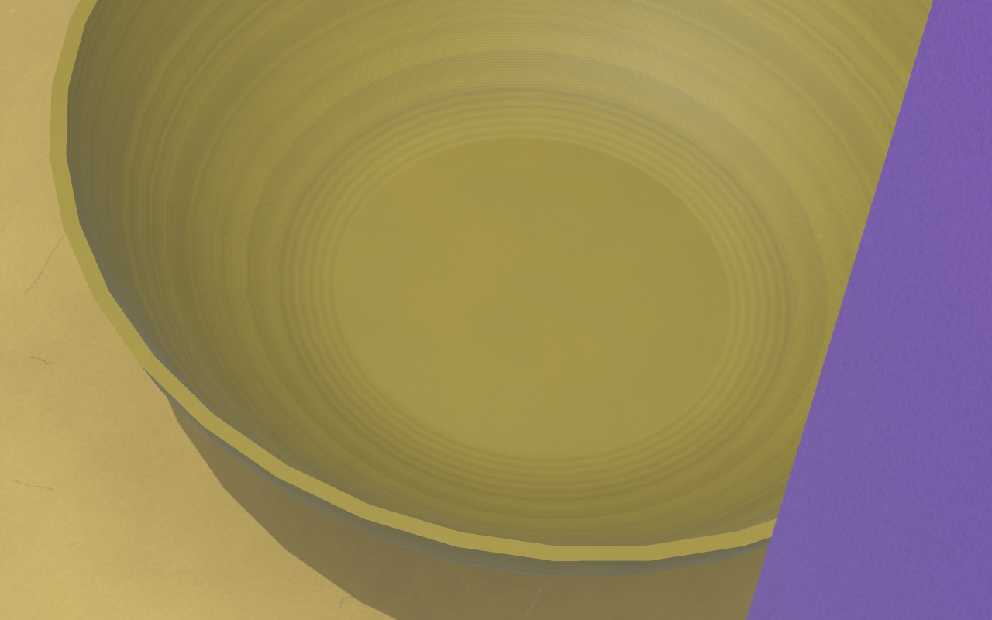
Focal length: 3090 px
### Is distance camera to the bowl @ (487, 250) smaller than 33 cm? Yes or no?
No.

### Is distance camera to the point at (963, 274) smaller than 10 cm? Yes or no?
No.

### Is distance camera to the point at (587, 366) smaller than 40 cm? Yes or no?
No.

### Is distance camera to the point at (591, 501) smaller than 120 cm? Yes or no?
Yes.

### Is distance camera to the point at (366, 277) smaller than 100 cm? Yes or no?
Yes.

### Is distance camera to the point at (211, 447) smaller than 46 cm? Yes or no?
No.

